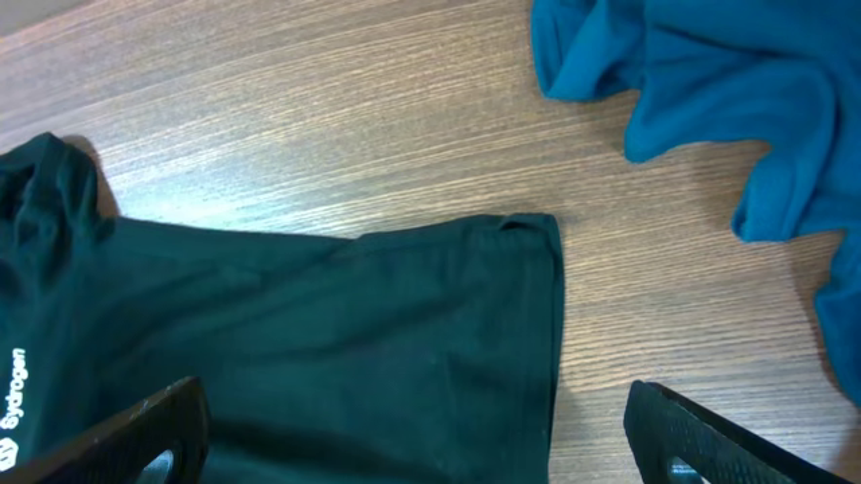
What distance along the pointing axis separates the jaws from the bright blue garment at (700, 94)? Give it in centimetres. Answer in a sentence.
Along where the gripper points, the separation between its tips and the bright blue garment at (700, 94) is 16.8 cm.

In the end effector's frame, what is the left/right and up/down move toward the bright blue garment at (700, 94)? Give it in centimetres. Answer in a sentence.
In the gripper frame, pointing the fingers straight at the bright blue garment at (700, 94) calls for a shift of 14.3 cm to the right and 4.6 cm up.

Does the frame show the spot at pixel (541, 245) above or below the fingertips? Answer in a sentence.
In the frame, the spot at pixel (541, 245) is above the fingertips.

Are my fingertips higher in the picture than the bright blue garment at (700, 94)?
No.

